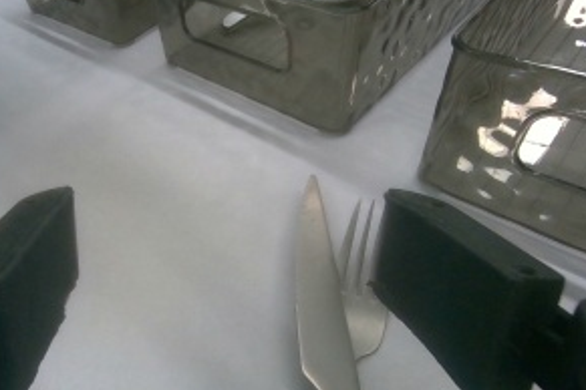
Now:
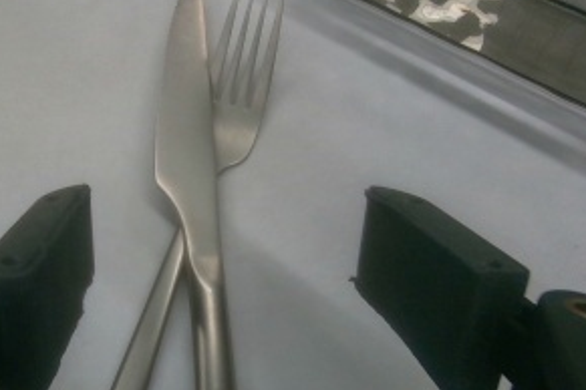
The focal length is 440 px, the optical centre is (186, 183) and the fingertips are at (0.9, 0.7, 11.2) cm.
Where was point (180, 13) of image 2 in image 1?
[304, 213]
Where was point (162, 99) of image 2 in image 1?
[299, 292]
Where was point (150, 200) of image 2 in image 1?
out of view
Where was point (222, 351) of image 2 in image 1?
out of view
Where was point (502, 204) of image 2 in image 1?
out of view
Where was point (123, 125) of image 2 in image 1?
[259, 311]
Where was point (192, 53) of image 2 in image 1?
[319, 249]
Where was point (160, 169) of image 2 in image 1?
[306, 360]
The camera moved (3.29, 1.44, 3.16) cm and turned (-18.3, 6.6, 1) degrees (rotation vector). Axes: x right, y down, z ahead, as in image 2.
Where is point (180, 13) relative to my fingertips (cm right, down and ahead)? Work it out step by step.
Same point in image 1: (304, 213)
Lens distortion: small
Without the rotation = (304, 213) rotated by (18.3, -6.6, -1) degrees = (253, 69)
Disparity in x = 253 - 180 = 73 px
Pixels from centre = 253 - 186 = 67 px
Depth = (focal length * move right - pixels from centre * move ahead) / disparity = (440 * 3.29 - 67 * 3.16) / 73 = (1447.6 - 211.72) / 73 = 1235.88 / 73 = 16.9 cm
Right of the camera = (x - centre x) * depth / focal length = (180 - 186) * 16.9 / 440 = -0.2 cm
Down from the camera = (y - centre y) * depth / focal length = (13 - 183) * 16.9 / 440 = -6.5 cm
Offset = (right, down, depth) - fingertips = (-0.2, -6.5, 16.9) - (0.9, 0.7, 11.2) = (-1.1, -7.2, 5.7) cm
Between the fingers? no
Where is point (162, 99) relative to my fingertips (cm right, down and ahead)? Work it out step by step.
Same point in image 1: (299, 292)
Lens distortion: small
Without the rotation = (299, 292) rotated by (18.3, -6.6, -1) degrees = (244, 147)
Disparity in x = 244 - 162 = 82 px
Pixels from centre = 244 - 186 = 58 px
Depth = (focal length * move right - pixels from centre * move ahead) / disparity = (440 * 3.29 - 58 * 3.16) / 82 = (1447.6 - 183.28) / 82 = 1264.32 / 82 = 15.4 cm
Right of the camera = (x - centre x) * depth / focal length = (162 - 186) * 15.4 / 440 = -0.8 cm
Down from the camera = (y - centre y) * depth / focal length = (99 - 183) * 15.4 / 440 = -2.9 cm
Offset = (right, down, depth) - fingertips = (-0.8, -2.9, 15.4) - (0.9, 0.7, 11.2) = (-1.7, -3.6, 4.2) cm
Between the fingers? no
